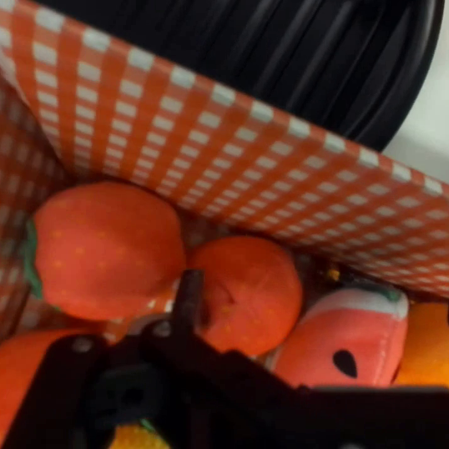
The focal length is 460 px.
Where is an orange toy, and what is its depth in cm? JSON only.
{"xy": [438, 349], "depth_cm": 18.7}
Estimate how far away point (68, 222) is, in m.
0.16
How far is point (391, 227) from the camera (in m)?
0.15
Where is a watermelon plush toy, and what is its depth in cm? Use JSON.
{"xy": [344, 343], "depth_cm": 17.0}
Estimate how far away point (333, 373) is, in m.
0.17
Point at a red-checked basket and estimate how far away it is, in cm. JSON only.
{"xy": [211, 136], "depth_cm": 13.4}
